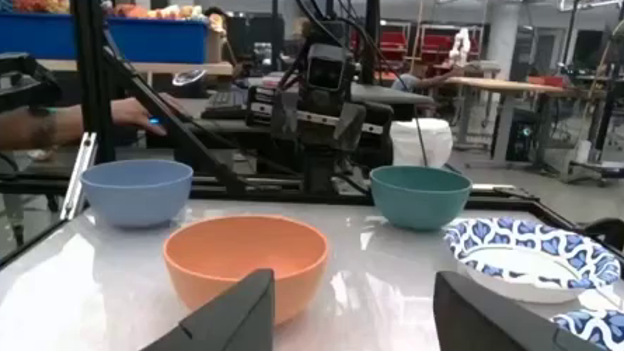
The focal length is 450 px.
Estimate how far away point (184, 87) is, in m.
1.678
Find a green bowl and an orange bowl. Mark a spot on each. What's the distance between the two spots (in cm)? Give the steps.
Green bowl: at (421, 194), depth ≈ 64.2 cm
Orange bowl: at (222, 247), depth ≈ 51.4 cm
Difference across the image ≈ 26.5 cm
Depth difference = 64.2 - 51.4 = 12.8 cm
Straight-line distance = √(difference across the image² + depth difference²) = √(26.5² + 12.8²) = 29.4 cm
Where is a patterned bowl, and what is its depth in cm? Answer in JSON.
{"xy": [536, 261], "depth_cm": 55.6}
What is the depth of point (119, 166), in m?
0.678
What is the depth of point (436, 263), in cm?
58.7
